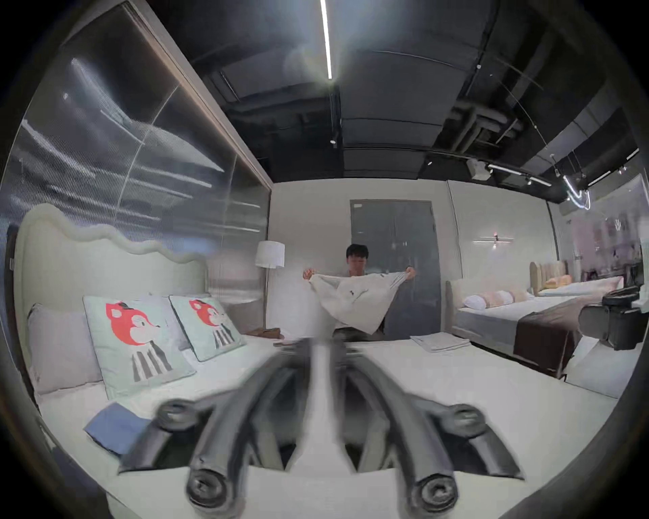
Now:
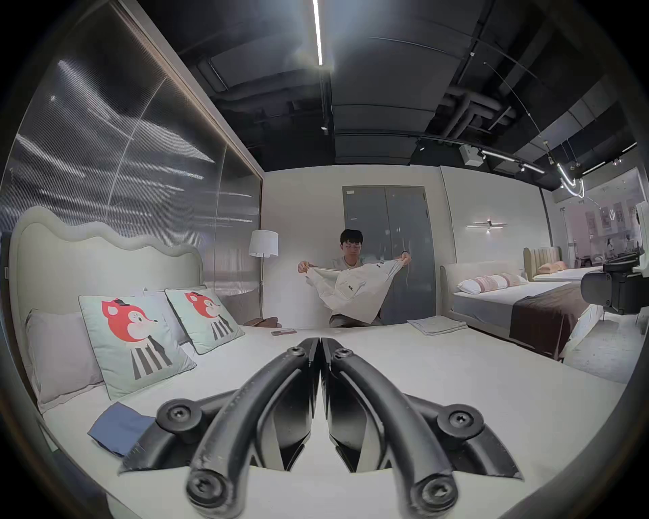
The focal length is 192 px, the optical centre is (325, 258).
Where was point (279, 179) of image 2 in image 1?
[287, 190]
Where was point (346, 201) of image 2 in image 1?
[353, 214]
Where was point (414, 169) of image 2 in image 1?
[421, 183]
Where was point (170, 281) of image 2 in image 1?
[175, 287]
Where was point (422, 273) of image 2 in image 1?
[427, 288]
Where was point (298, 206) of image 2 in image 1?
[306, 218]
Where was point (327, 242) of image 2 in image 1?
[333, 254]
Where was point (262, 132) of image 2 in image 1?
[272, 143]
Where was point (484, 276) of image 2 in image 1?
[490, 292]
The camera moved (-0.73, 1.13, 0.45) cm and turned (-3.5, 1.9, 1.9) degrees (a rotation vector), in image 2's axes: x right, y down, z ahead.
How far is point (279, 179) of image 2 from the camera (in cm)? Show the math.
In image 1: (287, 190)
Lens distortion: too large to triangulate
Depth: about 306.5 cm
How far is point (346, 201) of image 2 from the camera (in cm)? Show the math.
In image 1: (353, 214)
Lens distortion: small
Without the rotation = (353, 214) rotated by (3.5, -1.9, -1.9) degrees = (345, 201)
Shift in x = 345 - 346 = -1 px, too small to triangulate
Depth: about 295.8 cm
